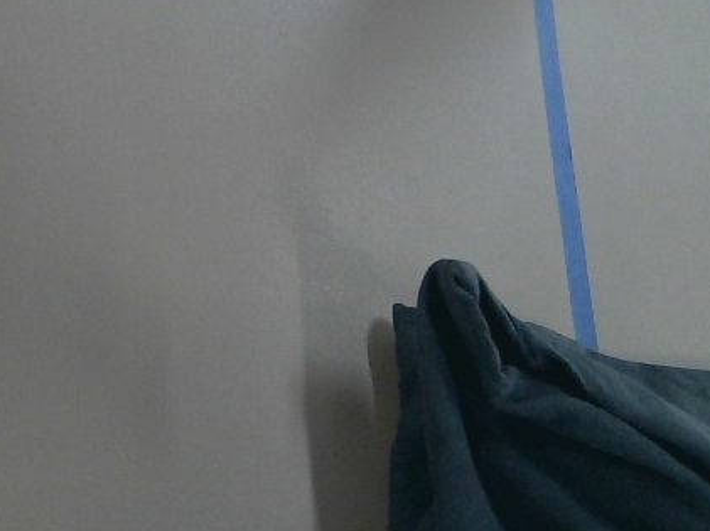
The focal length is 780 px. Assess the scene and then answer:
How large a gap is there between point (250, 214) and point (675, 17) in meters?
0.240

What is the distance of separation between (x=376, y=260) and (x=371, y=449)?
67 millimetres

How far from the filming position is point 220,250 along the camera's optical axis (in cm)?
26.5

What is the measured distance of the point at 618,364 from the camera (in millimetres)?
317

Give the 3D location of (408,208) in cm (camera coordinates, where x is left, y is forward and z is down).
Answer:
(-2.0, 29.9, -2.2)

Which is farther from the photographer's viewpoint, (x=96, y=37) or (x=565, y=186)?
(x=565, y=186)

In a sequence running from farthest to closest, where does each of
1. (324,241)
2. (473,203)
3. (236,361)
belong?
(473,203) > (324,241) > (236,361)

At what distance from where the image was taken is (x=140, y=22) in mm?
275

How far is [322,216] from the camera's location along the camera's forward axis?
284 millimetres

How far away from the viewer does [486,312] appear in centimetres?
25.4

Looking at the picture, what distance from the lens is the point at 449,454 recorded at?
0.806 feet

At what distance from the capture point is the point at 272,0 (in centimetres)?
29.9

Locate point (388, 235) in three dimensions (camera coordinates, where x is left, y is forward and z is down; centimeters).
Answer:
(-1.2, 29.3, -1.1)

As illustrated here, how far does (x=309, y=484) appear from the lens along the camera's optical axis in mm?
256

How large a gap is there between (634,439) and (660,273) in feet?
0.382

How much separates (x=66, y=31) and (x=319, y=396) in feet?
0.501

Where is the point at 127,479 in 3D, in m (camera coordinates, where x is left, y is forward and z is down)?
(0.069, 0.234, 0.065)

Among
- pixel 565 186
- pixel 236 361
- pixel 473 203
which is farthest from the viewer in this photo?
pixel 565 186

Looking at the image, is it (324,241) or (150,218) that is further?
(324,241)

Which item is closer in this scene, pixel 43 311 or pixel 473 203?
pixel 43 311

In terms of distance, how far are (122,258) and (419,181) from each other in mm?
118

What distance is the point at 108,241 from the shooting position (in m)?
0.250

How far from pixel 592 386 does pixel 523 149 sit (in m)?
0.118
